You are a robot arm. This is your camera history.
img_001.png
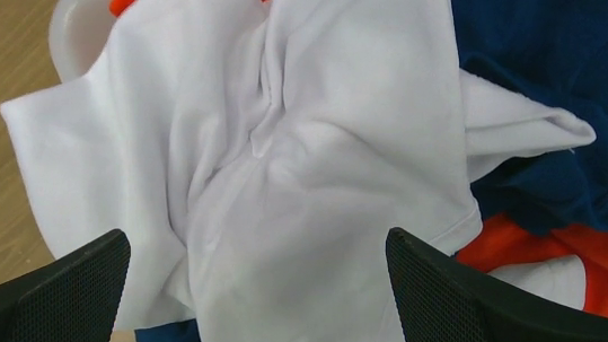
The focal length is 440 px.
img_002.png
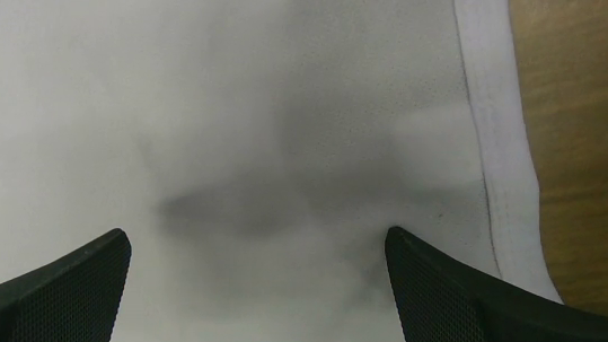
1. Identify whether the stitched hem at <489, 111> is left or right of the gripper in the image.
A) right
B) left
A
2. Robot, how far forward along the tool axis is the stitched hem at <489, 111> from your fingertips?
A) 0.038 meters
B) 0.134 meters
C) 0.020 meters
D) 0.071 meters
C
